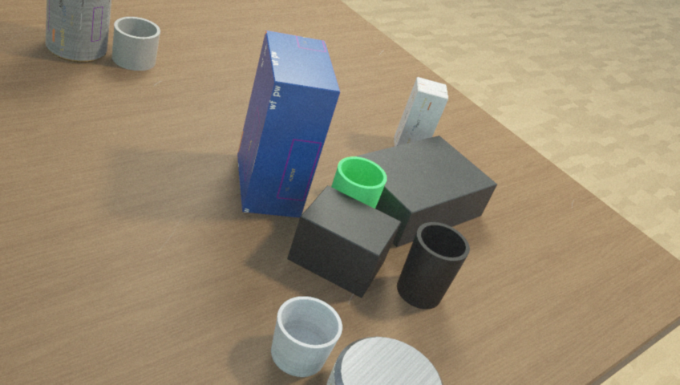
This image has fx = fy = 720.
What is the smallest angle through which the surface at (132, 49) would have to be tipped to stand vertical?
around 1°
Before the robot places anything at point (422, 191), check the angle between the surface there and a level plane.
around 0°
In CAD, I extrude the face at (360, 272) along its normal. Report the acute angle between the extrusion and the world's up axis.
around 90°
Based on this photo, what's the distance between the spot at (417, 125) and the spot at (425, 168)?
around 8.8 cm
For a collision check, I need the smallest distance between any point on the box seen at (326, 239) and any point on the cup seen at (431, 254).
around 1.7 cm
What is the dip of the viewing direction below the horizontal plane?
around 36°
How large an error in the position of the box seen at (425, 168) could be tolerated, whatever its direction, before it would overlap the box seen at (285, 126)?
around 4.8 cm
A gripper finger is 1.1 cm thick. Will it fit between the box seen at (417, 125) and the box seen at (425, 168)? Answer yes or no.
yes
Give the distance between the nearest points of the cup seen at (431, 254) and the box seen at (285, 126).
around 10.9 cm
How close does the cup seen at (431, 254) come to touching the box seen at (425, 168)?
around 3.4 cm
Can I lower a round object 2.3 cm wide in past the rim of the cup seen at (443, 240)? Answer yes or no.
yes
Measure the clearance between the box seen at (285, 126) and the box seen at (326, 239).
around 1.6 cm
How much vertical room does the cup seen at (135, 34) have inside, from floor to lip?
around 3.3 cm
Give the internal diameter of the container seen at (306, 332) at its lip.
around 4.5 cm
